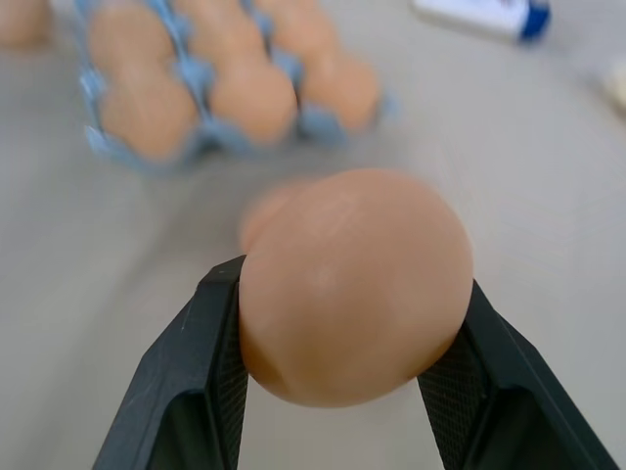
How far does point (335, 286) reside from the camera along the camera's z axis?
62 mm

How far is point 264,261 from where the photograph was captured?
0.227 ft

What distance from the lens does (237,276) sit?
0.077m

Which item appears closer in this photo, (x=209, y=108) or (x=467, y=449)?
(x=467, y=449)

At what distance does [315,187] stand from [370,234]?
0.050ft

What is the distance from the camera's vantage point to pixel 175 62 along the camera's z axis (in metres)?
0.186

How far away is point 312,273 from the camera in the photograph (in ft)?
0.208

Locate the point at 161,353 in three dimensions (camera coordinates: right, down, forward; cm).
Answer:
(-2.4, 1.9, 6.2)

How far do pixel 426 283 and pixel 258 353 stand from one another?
0.103 feet

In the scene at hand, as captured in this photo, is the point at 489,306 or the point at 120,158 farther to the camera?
the point at 120,158

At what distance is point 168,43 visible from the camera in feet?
0.624

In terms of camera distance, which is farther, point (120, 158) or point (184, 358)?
point (120, 158)

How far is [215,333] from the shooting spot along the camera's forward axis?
0.206ft

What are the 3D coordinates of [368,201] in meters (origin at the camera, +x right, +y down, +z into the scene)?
(0.011, -0.006, 0.067)

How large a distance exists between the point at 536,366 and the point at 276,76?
0.153 metres

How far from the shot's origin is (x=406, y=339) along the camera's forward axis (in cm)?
6.3

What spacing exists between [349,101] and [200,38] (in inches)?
3.23

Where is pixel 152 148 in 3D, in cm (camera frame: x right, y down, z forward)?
(-6.3, -3.5, 15.5)

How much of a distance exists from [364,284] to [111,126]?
5.41 inches

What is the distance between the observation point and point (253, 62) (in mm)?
178

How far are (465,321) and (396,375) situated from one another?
0.015m
